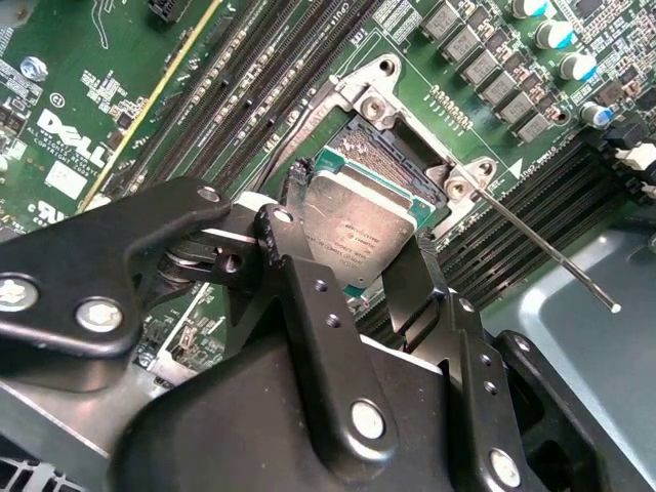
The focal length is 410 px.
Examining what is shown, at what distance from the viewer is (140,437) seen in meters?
0.054

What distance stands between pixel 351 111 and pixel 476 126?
4.8 cm

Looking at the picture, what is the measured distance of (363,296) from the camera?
0.190 metres

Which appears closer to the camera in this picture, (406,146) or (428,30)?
(428,30)

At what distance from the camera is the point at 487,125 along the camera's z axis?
0.152 meters

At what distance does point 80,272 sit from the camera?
6.7cm

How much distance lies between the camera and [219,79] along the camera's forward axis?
141 mm

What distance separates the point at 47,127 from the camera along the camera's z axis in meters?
0.151

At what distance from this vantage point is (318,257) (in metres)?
0.144

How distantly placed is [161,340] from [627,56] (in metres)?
0.228

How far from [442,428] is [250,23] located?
0.131m

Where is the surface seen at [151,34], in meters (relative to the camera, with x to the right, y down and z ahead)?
(-0.059, -0.071, 0.136)

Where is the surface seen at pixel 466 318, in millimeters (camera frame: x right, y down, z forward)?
(39, 21, 113)

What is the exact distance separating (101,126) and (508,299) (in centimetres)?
19.0

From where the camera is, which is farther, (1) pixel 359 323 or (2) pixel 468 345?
(1) pixel 359 323

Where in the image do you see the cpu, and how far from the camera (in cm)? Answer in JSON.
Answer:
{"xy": [354, 217], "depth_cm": 13.7}

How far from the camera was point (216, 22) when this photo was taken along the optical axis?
0.434ft

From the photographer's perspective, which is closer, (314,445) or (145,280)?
(314,445)
